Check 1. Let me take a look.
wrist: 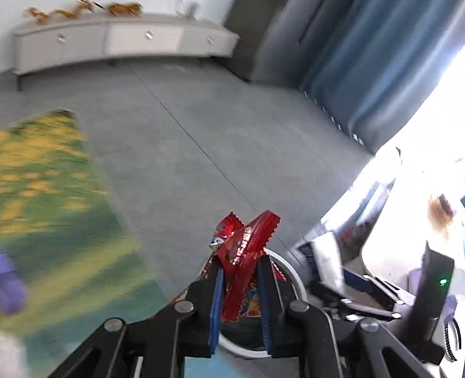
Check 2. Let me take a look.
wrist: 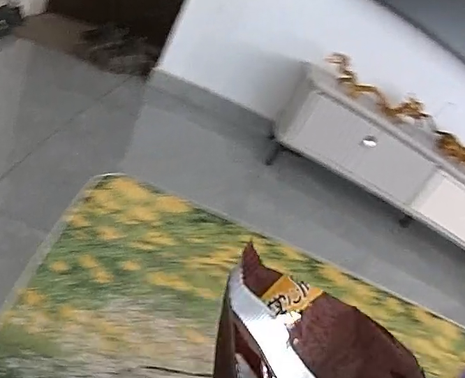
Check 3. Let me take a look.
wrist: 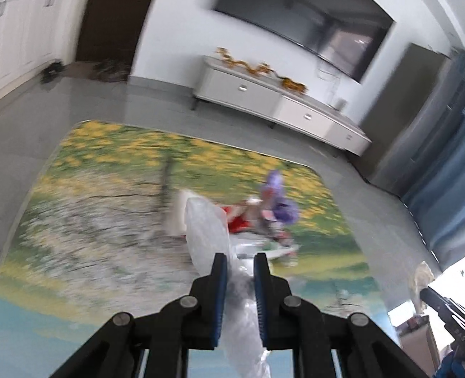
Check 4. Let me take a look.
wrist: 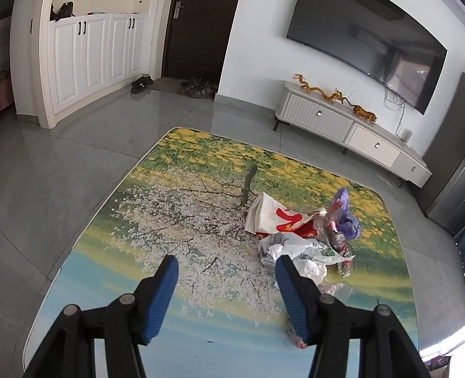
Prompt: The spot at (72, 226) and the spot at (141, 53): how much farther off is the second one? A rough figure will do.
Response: About 1.2 m.

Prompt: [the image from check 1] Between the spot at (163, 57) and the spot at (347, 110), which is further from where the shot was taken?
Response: The spot at (347, 110).

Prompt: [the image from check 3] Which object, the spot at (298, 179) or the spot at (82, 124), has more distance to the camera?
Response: The spot at (298, 179).

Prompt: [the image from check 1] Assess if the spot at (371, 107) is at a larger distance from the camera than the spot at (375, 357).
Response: Yes.

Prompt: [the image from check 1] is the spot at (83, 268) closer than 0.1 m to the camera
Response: No.

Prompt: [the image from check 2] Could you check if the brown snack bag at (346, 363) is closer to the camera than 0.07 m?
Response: No.

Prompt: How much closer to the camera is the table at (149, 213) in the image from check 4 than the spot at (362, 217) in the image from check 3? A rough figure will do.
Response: 1.2 m.

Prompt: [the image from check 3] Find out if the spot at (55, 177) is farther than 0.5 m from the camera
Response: No.

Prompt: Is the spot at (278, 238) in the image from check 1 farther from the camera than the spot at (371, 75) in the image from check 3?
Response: No.

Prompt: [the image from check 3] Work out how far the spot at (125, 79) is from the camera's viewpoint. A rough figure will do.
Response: About 1.6 m.

